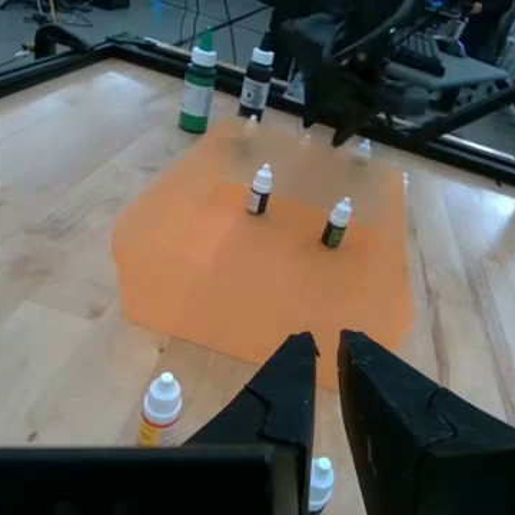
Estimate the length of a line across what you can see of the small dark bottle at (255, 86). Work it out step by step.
Actual size ≈ 8.6 cm
Opposite edges: (248, 116), (264, 52)
Size in the image = √((264 - 248)² + (116 - 52)²) = 66 px
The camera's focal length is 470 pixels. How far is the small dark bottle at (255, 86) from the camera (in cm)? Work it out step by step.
Depth = focal length × actual size / size in the image = 470 × 8.6 / 66 = 61.2 cm
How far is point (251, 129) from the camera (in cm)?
63.3
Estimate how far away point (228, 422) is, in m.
0.06
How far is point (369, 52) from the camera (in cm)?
44.0
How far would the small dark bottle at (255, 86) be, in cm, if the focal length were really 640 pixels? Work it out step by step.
Depth = focal length × actual size / size in the image = 640 × 8.6 / 66 = 83.4 cm
